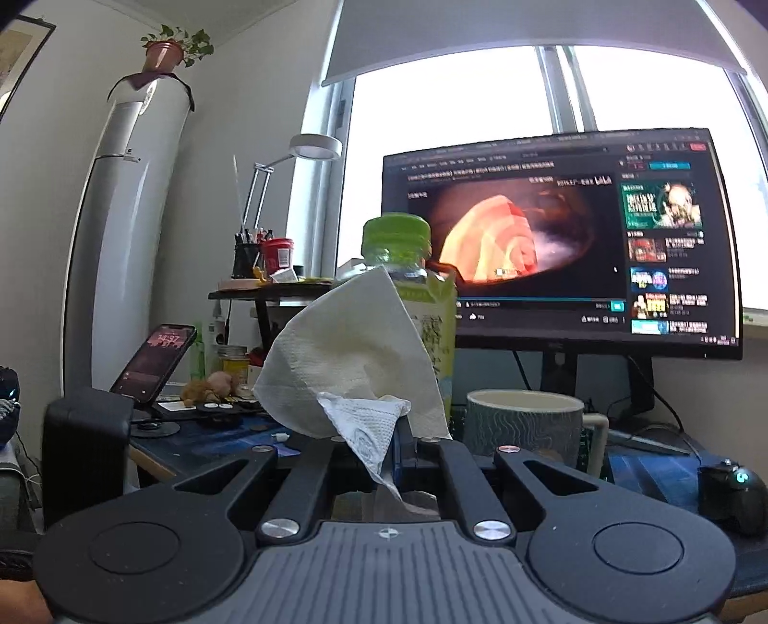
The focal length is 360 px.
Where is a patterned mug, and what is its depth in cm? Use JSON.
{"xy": [545, 423], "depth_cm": 18.4}
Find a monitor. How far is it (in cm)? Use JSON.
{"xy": [585, 241], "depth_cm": 43.9}
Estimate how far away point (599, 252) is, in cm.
42.8
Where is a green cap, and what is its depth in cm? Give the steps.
Location: (401, 230)
Endpoints: (363, 234), (430, 235)
Span in the image = √((430 - 363)² + (235 - 234)²) = 67 px
Actual span ≈ 3.6 cm
Depth = focal length × actual span / span in the image = 360 × 3.6 / 67 = 19.3 cm
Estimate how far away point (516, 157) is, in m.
0.488
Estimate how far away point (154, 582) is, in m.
0.036
